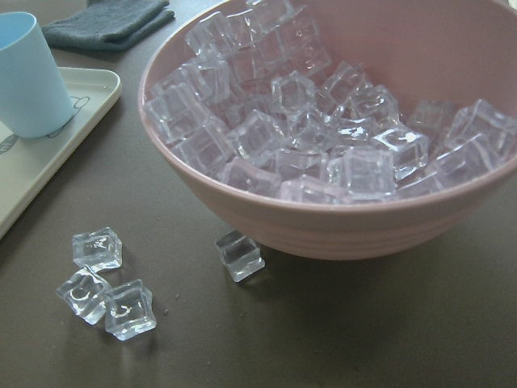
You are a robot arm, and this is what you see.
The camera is 199 mm above the work surface.
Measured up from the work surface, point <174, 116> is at 89 mm.
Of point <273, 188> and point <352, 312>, point <352, 312> is lower.
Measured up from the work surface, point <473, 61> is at 67 mm.
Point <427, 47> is 62 mm above the work surface.
